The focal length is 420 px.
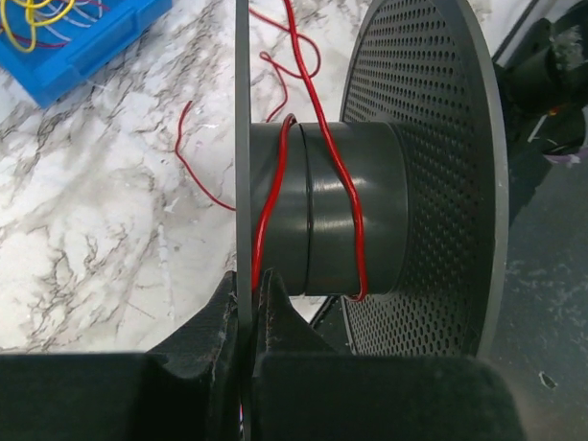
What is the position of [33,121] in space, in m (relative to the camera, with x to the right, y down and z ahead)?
(-0.237, -0.090, 0.366)

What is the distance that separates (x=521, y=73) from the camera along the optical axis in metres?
0.473

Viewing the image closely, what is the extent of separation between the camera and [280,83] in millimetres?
432

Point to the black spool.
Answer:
[325,219]

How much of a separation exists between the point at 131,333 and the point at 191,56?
0.273m

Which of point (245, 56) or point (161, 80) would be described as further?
point (161, 80)

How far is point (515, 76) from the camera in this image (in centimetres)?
48.1

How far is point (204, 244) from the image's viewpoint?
1.293 ft

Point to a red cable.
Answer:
(355, 200)

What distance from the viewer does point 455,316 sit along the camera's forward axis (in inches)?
4.78

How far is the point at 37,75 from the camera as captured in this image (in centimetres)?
32.0

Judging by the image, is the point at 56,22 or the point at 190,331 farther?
the point at 56,22

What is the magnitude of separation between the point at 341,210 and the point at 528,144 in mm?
445

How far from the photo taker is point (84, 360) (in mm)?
33

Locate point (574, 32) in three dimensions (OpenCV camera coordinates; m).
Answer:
(0.257, -0.173, 0.392)

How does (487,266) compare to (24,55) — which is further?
(24,55)

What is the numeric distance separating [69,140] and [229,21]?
19.8 centimetres

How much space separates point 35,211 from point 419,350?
35.3 cm

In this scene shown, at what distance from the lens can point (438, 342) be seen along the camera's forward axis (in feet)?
0.428
